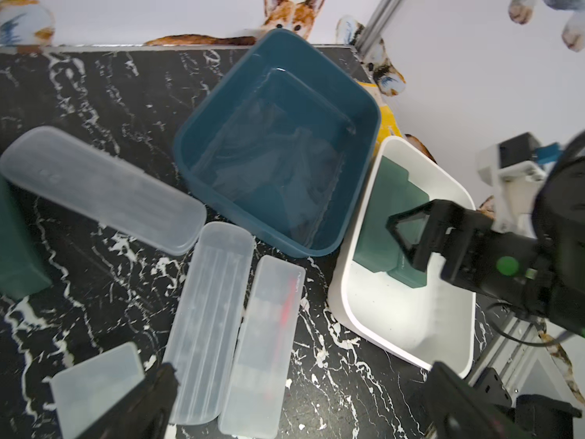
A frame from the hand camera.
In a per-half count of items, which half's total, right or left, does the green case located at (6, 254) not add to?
right

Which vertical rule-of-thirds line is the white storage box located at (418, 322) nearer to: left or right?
right

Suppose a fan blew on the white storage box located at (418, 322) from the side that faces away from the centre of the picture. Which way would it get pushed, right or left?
left

